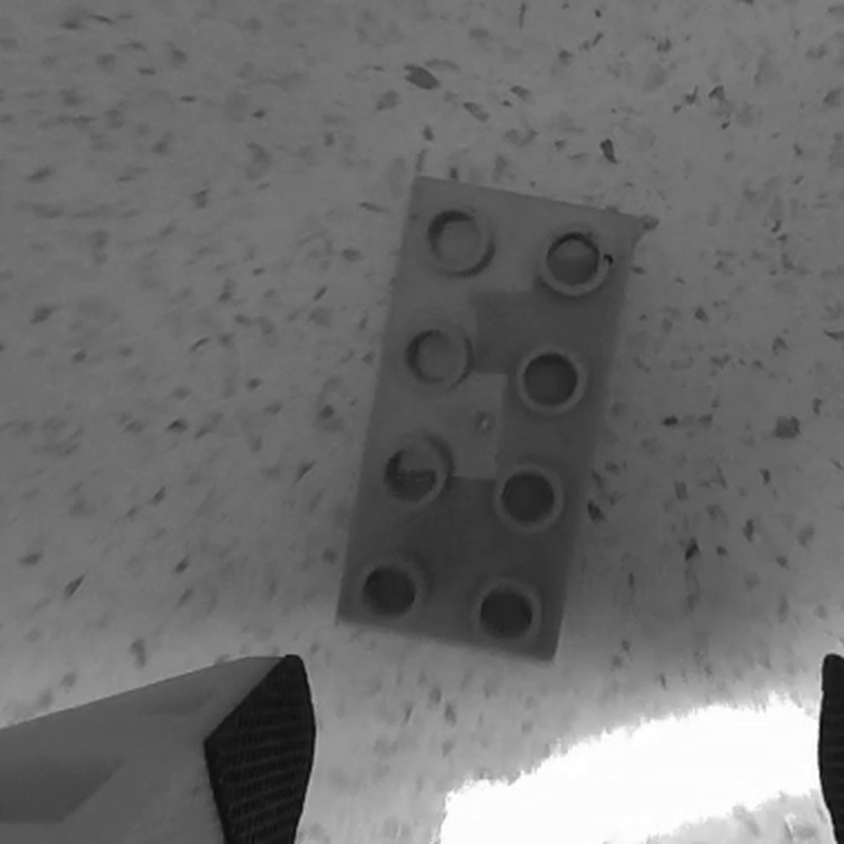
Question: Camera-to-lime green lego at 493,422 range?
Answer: 11.9 centimeters

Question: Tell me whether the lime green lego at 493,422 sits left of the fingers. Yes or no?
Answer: yes

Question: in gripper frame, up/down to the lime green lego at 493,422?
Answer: up: 1.4 centimeters

